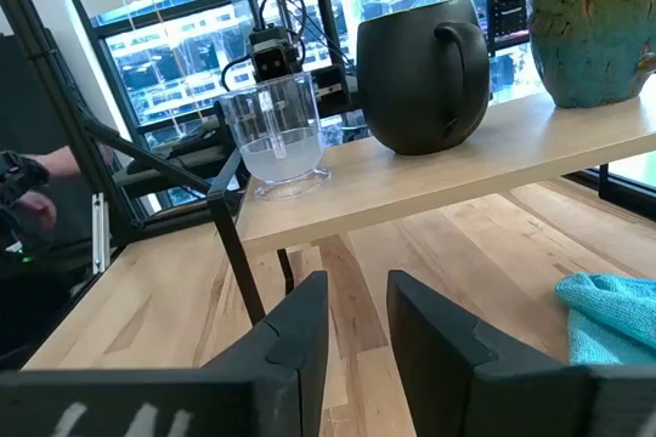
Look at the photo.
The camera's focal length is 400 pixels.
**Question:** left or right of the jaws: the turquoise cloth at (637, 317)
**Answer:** right

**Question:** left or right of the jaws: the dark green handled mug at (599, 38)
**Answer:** right

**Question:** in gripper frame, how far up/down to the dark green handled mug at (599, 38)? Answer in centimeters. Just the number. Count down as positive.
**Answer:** -8.0

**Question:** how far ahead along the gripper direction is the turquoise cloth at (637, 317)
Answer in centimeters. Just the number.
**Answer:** 13.4

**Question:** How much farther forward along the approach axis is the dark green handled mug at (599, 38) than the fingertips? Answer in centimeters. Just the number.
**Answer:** 22.7

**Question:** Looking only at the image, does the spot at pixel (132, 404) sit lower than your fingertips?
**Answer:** yes

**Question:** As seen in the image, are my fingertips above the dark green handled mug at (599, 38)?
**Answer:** no

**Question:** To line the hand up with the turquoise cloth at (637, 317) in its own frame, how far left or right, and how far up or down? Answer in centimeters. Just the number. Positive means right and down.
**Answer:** [20.6, 10.3]

